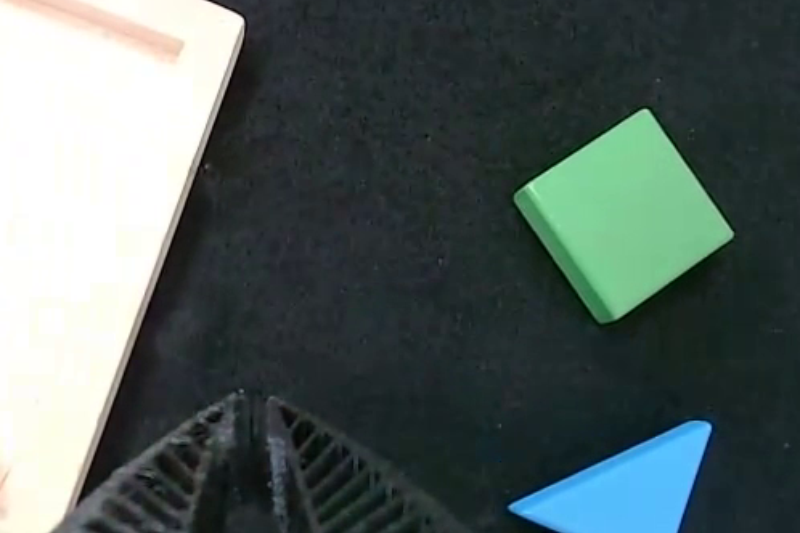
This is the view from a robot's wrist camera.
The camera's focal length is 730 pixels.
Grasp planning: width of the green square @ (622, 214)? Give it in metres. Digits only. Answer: 0.037
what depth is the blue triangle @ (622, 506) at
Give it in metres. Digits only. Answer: 0.156
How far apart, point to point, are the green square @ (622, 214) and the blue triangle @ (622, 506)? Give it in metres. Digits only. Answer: 0.064
